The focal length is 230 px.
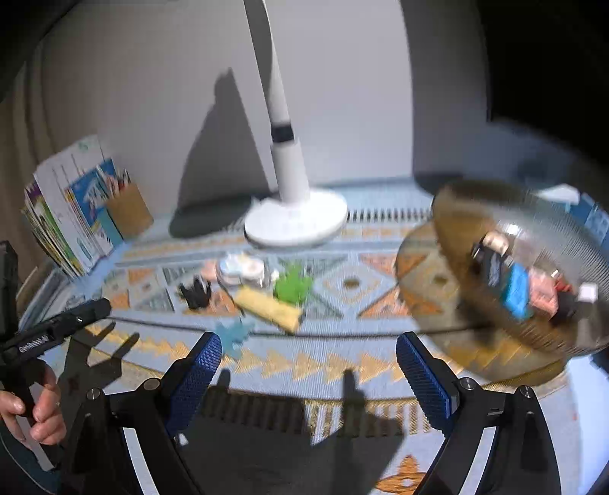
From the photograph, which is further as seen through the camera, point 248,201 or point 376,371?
point 248,201

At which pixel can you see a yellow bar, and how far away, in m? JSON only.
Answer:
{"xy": [268, 308], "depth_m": 0.219}

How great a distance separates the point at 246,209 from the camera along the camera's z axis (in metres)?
0.418

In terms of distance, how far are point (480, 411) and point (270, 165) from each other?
0.438 m

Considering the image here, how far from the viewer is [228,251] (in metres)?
0.325

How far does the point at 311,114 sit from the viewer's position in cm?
32.4

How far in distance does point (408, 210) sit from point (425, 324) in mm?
207

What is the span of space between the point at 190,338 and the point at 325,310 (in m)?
0.145

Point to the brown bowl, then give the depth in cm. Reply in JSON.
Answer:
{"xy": [457, 297], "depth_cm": 20.3}

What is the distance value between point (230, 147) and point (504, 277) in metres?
0.456

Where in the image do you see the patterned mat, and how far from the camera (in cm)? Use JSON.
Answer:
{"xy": [343, 362], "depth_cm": 18.0}

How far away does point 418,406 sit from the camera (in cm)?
13.8

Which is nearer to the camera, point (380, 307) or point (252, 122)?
point (380, 307)

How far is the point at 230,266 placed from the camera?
0.259m

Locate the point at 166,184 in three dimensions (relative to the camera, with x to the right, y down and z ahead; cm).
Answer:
(-31.9, -19.1, 43.6)

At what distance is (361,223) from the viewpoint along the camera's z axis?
32.3cm

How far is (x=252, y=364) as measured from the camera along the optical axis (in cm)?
19.0

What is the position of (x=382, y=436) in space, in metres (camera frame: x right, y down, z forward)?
(0.053, 0.117, 0.128)

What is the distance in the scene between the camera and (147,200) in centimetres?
46.2
